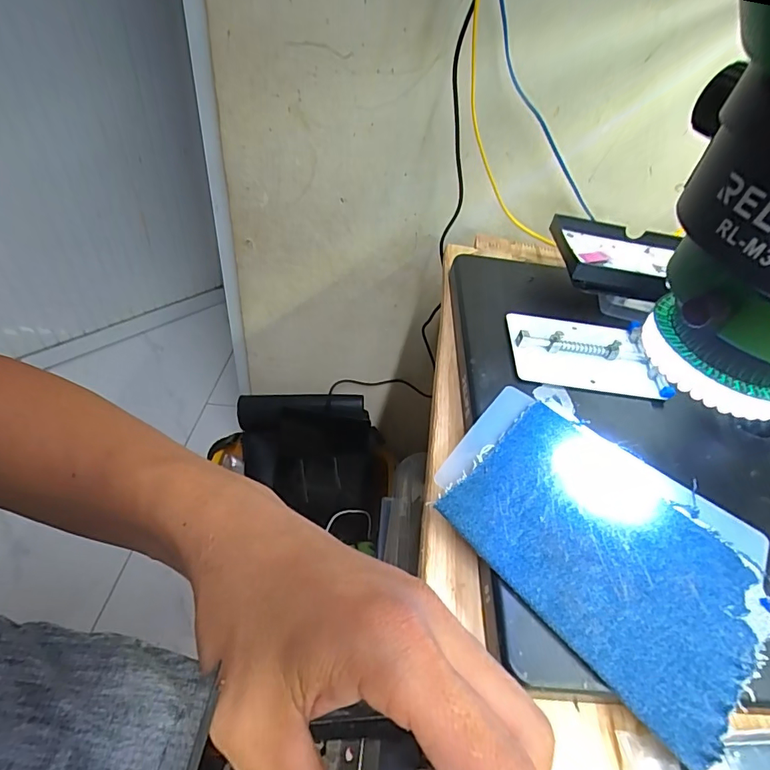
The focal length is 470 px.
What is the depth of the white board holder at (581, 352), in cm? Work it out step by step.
Edges: (514, 365), (674, 388)
Actual size ~ 13.0 cm
Size in the image = sqrt((674 - 514)**2 + (388 - 365)**2) = 162 px
Distance from the camera = focal length * actual size / size in the image = 470 * 13.0 / 162 = 37.7 cm
